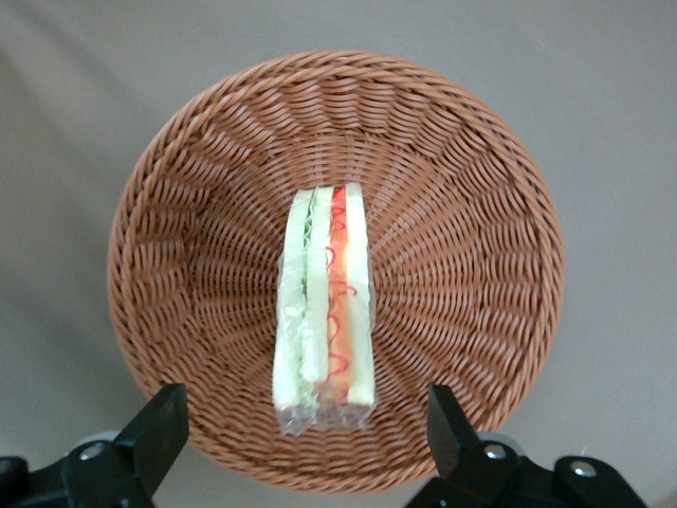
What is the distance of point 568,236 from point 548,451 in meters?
0.186

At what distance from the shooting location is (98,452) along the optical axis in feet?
0.341

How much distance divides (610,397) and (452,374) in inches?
5.66

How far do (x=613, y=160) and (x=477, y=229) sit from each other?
0.367ft

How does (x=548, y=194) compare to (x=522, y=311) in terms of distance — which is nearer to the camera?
(x=548, y=194)

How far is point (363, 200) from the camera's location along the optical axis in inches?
10.63

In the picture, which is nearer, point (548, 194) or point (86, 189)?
point (548, 194)

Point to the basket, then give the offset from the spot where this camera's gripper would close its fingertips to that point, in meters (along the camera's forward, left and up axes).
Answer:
[464,232], offset (0.134, -0.102, 0.072)

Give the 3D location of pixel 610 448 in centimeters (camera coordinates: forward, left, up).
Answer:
(34.9, -23.0, -16.1)

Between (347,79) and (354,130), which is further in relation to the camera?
(354,130)

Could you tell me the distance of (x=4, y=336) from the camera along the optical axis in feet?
1.074

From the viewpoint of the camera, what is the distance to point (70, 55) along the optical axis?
0.935ft

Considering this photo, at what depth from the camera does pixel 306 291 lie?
0.224 metres

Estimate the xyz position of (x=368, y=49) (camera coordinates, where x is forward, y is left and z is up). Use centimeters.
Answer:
(28.4, -1.9, 14.6)

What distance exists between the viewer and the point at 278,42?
0.283 meters

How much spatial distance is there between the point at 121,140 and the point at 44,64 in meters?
0.070

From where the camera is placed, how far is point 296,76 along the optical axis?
0.775 ft

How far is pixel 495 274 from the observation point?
298 mm
